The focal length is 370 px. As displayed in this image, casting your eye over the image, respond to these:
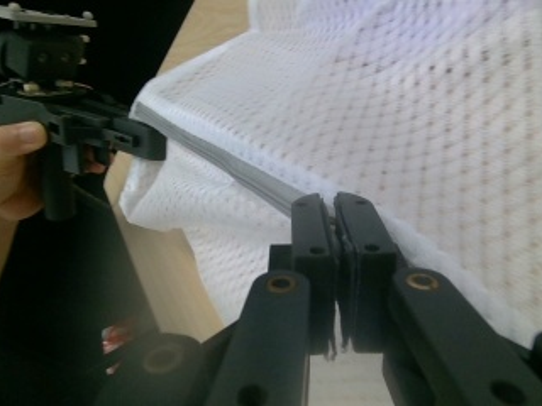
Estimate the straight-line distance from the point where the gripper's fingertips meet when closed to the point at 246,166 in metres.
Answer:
0.066

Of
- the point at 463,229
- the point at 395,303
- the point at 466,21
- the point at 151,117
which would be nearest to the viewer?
the point at 395,303

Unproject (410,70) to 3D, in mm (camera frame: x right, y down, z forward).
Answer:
(63, -60, 161)

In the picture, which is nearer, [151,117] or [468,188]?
[468,188]

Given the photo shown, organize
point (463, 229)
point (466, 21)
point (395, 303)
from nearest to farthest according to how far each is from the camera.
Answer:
point (395, 303) < point (463, 229) < point (466, 21)

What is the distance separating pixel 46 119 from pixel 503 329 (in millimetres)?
264

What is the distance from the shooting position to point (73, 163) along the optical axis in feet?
0.875

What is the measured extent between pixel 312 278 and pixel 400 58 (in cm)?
13.3

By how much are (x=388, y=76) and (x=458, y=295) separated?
13.1cm

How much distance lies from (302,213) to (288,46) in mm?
172

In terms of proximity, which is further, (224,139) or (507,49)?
(224,139)

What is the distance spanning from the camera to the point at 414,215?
0.363 ft

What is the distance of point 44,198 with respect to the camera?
302 mm

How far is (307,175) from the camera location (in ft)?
0.446

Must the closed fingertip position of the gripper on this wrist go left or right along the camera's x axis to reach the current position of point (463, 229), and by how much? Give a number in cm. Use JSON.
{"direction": "right", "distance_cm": 3.9}

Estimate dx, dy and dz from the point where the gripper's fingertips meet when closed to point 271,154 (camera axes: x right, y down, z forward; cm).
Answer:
(-1.6, -2.7, 4.5)

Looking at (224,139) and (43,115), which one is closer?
(224,139)

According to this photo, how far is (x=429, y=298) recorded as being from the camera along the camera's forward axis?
6.2 cm

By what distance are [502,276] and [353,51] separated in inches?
5.48

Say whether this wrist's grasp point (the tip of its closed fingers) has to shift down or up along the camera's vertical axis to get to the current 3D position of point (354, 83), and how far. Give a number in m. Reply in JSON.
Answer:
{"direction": "up", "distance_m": 0.064}

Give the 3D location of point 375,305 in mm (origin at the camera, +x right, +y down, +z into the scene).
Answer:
(22, 22, 77)

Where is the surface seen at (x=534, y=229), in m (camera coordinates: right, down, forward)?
(0.075, 0.007, 0.099)

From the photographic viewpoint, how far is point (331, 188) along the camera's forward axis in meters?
0.124

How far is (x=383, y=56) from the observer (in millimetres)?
174

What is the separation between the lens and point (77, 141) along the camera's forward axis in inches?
9.69

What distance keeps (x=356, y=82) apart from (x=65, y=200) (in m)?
0.247

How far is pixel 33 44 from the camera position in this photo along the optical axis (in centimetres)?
24.9
